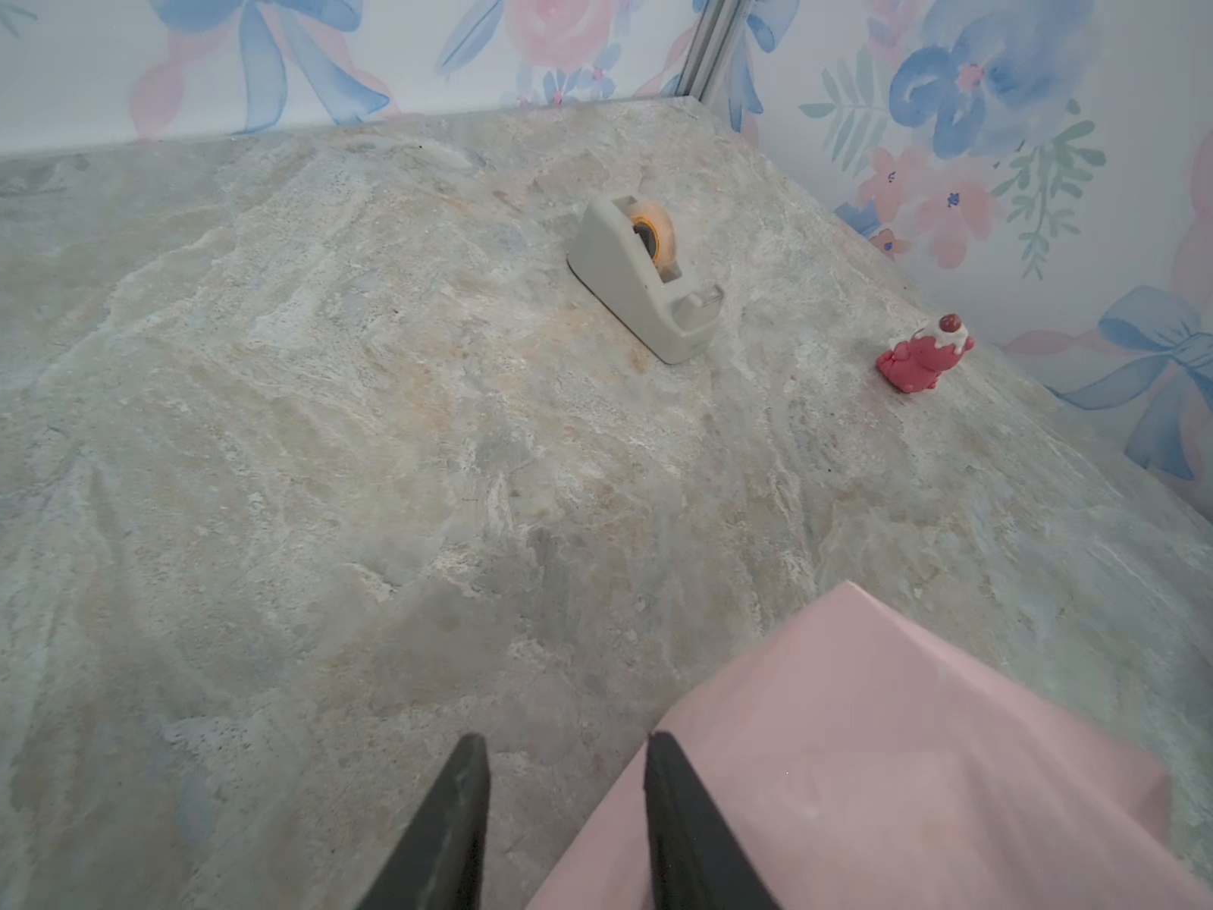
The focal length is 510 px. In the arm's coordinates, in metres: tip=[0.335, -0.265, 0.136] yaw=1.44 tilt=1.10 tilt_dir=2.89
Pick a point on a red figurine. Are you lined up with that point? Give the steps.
Red figurine: at (926, 359)
Spot straight below the gripper: (488, 813)
Gap right in the image: about 0.313 m
Gap up in the image: about 0.277 m
Image right, in the arm's axes = (cos(yaw), sin(yaw)) = (cos(1.44), sin(1.44)) = (0.130, 0.991)
Image up, in the arm's axes = (-sin(yaw), cos(yaw)) = (-0.991, 0.130)
Move = gap right * image right + gap up * image up = 0.313 * (0.130, 0.991) + 0.277 * (-0.991, 0.130) = (-0.234, 0.346) m
Target = tip + move = (0.335, -0.265) + (-0.234, 0.346) = (0.101, 0.081) m
Distance to move = sqrt((-0.234)^2 + 0.346^2) = 0.418 m
Lined up (within 0.02 m)? 0.418 >= 0.02, so no
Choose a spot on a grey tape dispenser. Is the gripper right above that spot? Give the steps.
Grey tape dispenser: at (641, 275)
Spot straight below the gripper: (488, 813)
Gap right in the image: about 0.075 m
Gap up in the image: about 0.285 m
Image right, in the arm's axes = (cos(yaw), sin(yaw)) = (cos(1.44), sin(1.44)) = (0.130, 0.991)
Image up, in the arm's axes = (-sin(yaw), cos(yaw)) = (-0.991, 0.130)
Move = gap right * image right + gap up * image up = 0.075 * (0.130, 0.991) + 0.285 * (-0.991, 0.130) = (-0.273, 0.111) m
Target = tip + move = (0.335, -0.265) + (-0.273, 0.111) = (0.062, -0.154) m
Distance to move = sqrt((-0.273)^2 + 0.111^2) = 0.295 m
Lined up (within 0.02 m)? 0.295 >= 0.02, so no
